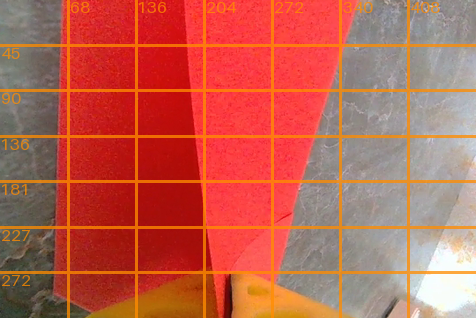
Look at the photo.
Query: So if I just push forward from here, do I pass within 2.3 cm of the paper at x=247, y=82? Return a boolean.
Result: False
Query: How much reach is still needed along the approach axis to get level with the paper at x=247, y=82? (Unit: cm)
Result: 2.8 cm.
